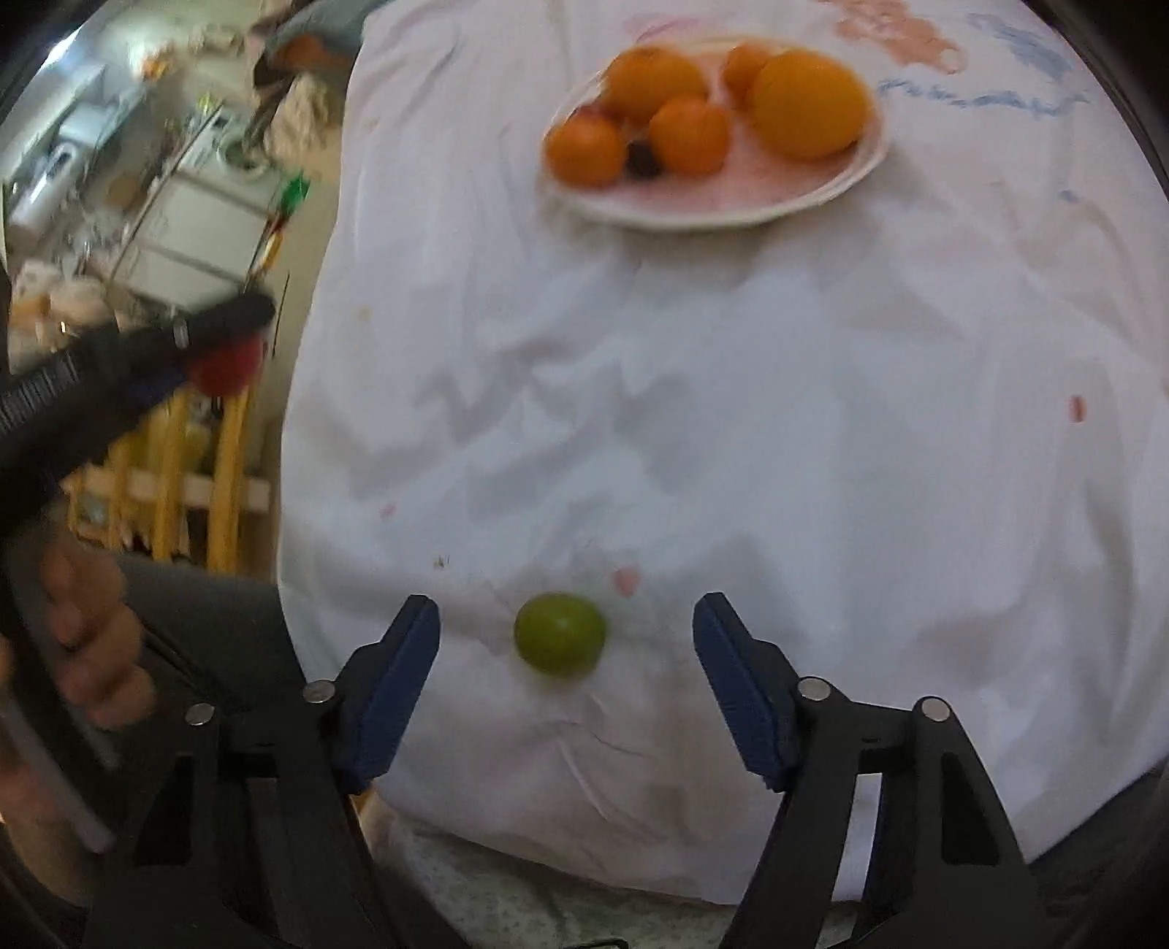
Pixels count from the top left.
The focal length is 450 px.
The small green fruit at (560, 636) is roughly 0.03 m across.
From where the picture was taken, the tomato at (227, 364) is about 0.12 m away.
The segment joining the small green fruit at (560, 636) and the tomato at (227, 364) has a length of 0.15 m.
